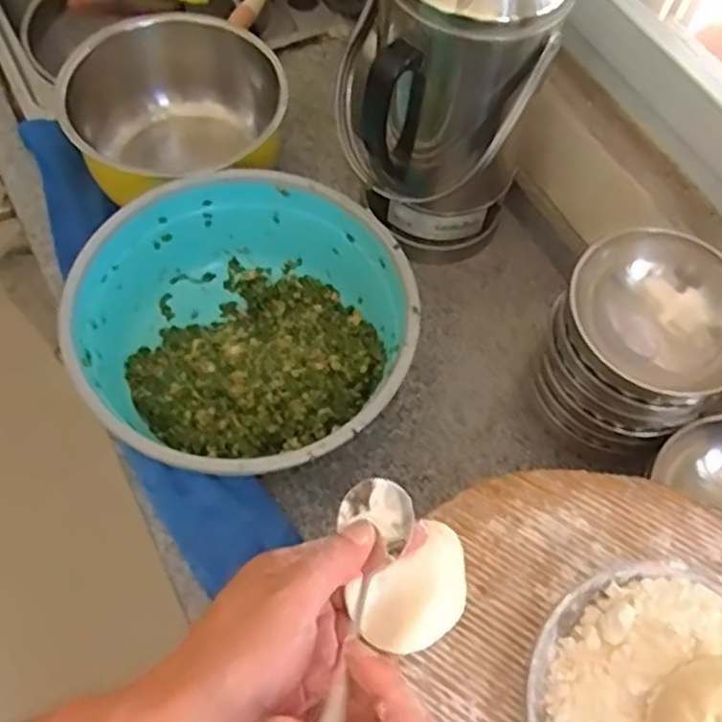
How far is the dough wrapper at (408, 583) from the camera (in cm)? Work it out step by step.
Edges: (421, 520), (421, 651)
Actual size ≈ 6.9 cm
Apparent size = 651 − 520 = 131 px
Focal length ≈ 760 px
Distance from the camera = focal length × actual size / apparent size = 760 × 6.9 / 131 = 40.0 cm
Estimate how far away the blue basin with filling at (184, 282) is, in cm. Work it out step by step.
Edges: (57, 322), (420, 322)
Actual size ≈ 33.1 cm
Apparent size = 420 − 57 = 363 px
Distance from the camera = focal length × actual size / apparent size = 760 × 33.1 / 363 = 69.3 cm
